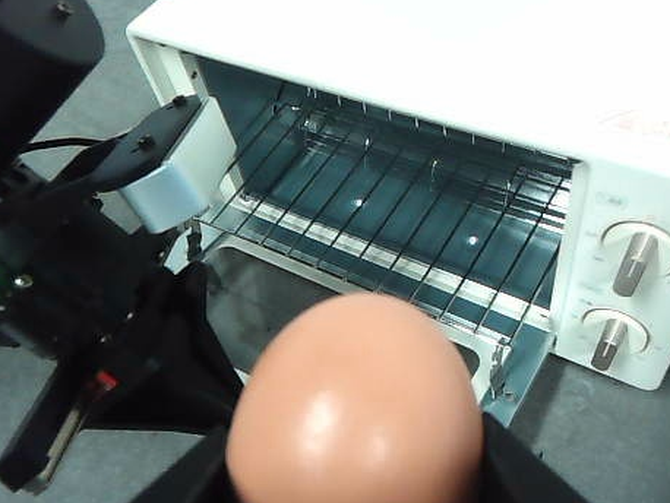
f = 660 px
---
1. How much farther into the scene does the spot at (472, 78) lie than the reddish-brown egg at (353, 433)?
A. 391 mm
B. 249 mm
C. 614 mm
B. 249 mm
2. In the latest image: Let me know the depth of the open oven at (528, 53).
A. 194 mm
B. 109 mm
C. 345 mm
C. 345 mm
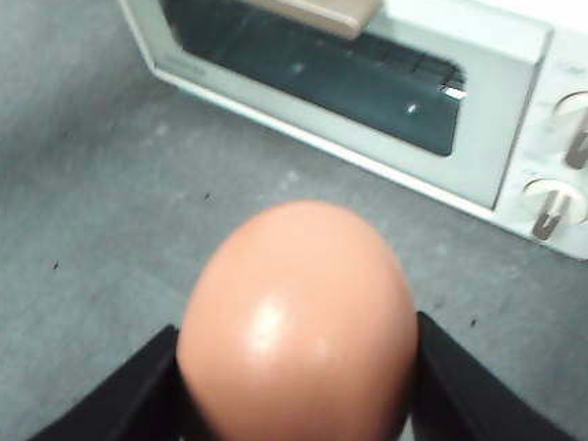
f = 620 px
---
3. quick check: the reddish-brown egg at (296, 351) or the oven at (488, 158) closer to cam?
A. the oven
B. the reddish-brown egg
B. the reddish-brown egg
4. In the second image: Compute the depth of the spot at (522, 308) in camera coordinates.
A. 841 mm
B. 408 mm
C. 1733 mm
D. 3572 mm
B. 408 mm
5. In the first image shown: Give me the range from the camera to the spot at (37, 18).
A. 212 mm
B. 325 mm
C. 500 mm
A. 212 mm
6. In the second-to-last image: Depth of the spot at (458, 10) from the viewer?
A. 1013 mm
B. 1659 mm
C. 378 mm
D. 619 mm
C. 378 mm
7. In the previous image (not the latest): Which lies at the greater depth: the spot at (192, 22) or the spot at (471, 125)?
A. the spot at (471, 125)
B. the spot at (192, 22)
B. the spot at (192, 22)
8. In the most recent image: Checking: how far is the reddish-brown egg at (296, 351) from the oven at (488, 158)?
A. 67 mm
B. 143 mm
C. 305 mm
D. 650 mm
C. 305 mm
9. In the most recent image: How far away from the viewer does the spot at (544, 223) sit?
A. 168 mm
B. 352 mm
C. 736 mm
B. 352 mm
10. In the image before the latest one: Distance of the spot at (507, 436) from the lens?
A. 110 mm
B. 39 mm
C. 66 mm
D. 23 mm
A. 110 mm
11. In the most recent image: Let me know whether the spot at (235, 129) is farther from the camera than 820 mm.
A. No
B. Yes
A. No
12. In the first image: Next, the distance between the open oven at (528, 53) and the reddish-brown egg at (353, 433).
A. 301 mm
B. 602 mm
A. 301 mm
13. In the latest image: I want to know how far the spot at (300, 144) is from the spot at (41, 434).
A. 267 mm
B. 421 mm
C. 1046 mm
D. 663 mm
B. 421 mm
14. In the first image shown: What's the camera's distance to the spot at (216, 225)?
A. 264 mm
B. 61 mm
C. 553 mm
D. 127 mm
C. 553 mm
